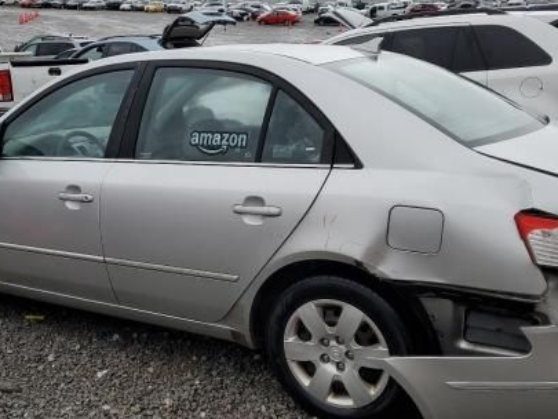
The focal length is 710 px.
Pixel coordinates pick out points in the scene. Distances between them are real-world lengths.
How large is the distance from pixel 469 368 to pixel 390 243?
53 cm

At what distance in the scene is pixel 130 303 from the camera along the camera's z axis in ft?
11.4

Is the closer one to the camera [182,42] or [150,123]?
[150,123]

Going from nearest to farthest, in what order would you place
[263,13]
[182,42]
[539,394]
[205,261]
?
[539,394]
[205,261]
[182,42]
[263,13]

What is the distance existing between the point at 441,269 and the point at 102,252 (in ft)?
5.51

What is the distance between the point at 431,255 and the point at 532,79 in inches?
176

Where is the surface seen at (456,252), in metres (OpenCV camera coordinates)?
(0.63, 0.16, 2.56)

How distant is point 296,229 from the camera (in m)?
2.87

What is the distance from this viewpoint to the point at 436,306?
2637 millimetres

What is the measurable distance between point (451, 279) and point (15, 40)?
4474 centimetres

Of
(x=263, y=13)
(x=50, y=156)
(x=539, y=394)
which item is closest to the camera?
(x=539, y=394)

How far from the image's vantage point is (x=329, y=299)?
9.30 ft

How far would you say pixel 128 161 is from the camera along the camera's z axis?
340 cm

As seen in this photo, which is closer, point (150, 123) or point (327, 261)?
point (327, 261)

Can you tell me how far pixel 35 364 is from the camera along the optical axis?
3.62 metres

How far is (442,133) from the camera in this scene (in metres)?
2.82

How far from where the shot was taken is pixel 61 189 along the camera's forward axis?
11.6ft

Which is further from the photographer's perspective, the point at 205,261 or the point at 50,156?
the point at 50,156

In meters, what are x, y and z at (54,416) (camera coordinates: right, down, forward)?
(-1.02, 0.94, 3.11)

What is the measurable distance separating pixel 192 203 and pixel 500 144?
1301 mm

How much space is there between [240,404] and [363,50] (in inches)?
72.8

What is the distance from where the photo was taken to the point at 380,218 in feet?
8.84

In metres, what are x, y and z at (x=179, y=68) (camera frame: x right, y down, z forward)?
(-0.48, -0.68, 3.44)
